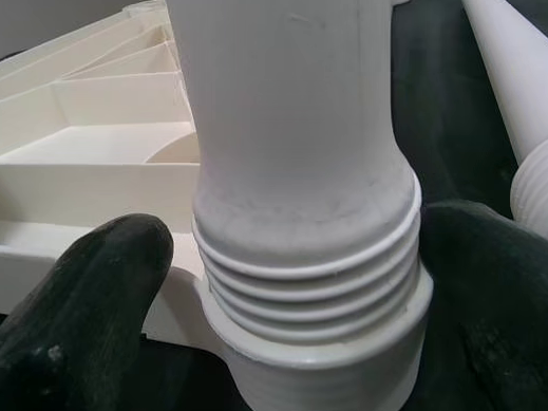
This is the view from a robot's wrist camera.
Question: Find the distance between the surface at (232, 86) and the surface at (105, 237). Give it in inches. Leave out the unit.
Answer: 1.5

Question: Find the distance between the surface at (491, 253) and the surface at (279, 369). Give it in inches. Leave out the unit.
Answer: 1.7

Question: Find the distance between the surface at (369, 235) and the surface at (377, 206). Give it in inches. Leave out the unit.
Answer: 0.2

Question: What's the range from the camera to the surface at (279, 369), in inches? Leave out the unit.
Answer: 3.2

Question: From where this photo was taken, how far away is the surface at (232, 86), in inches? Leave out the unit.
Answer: 2.5

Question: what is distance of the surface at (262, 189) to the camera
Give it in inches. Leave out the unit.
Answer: 2.7

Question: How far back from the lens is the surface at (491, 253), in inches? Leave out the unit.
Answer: 2.8

